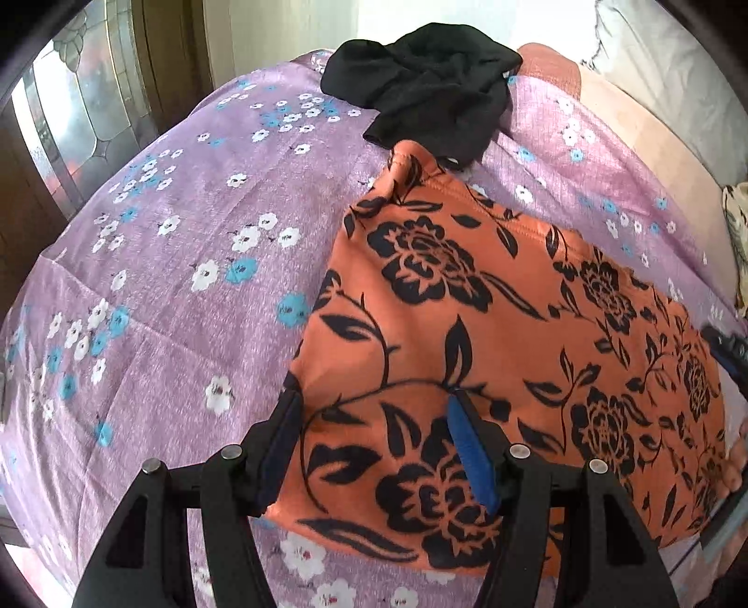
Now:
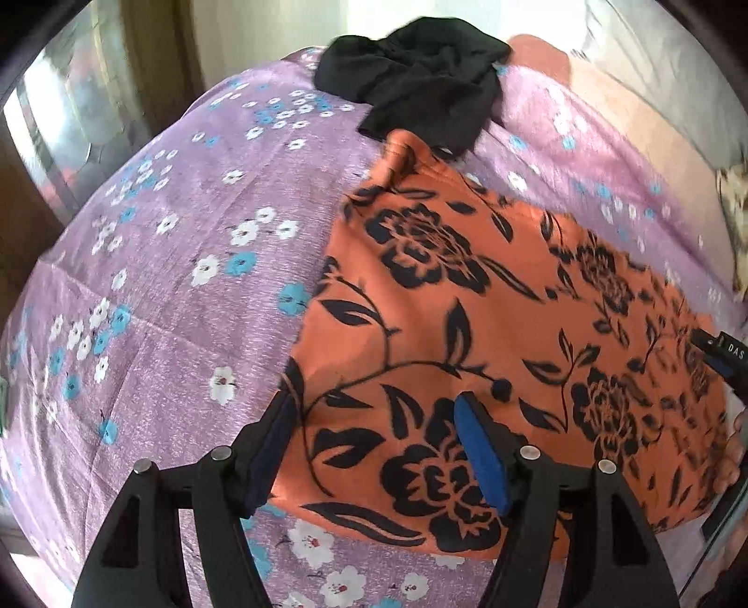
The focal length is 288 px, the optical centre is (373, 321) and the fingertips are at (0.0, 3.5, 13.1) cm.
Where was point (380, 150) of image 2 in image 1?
[386, 159]
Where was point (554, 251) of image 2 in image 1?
[558, 267]
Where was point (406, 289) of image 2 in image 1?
[407, 305]
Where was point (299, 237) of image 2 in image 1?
[301, 246]
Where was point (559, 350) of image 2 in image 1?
[560, 369]
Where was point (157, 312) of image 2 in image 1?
[156, 316]
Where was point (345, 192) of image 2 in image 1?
[349, 201]
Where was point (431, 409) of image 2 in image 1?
[428, 429]
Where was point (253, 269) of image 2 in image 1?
[254, 277]
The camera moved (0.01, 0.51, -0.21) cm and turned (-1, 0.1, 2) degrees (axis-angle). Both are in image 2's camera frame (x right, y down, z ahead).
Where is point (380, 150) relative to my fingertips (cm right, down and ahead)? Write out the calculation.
In image 1: (386, 159)
Lens distortion: too large to triangulate
Depth by eye ≈ 26.1 cm
Right of the camera ≈ 0.7 cm
Down from the camera ≈ -17.8 cm
Offset = (right, down, depth) - fingertips = (0.7, -17.8, 26.1) - (0.0, 3.5, 13.1) = (0.7, -21.3, 13.0) cm
Between the fingers? no
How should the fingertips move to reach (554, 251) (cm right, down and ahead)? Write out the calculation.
In image 1: (558, 267)
Lens distortion: too large to triangulate
Depth by eye ≈ 19.5 cm
Right of the camera ≈ 14.7 cm
Down from the camera ≈ -5.7 cm
Offset = (right, down, depth) - fingertips = (14.7, -5.7, 19.5) - (0.0, 3.5, 13.1) = (14.7, -9.2, 6.4) cm
Between the fingers? no
